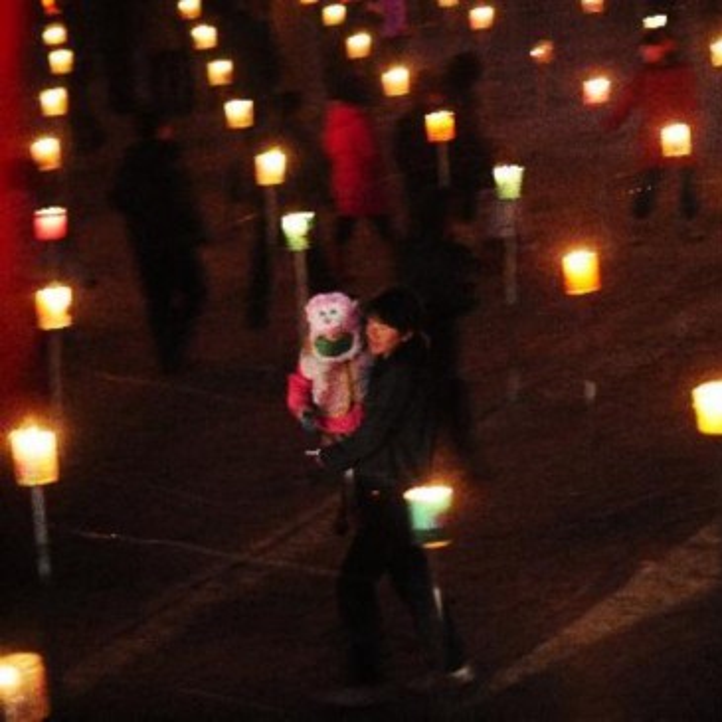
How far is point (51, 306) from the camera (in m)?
11.484
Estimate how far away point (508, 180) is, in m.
12.250
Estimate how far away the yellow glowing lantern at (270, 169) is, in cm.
1316.4
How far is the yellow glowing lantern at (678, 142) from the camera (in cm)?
1471.9
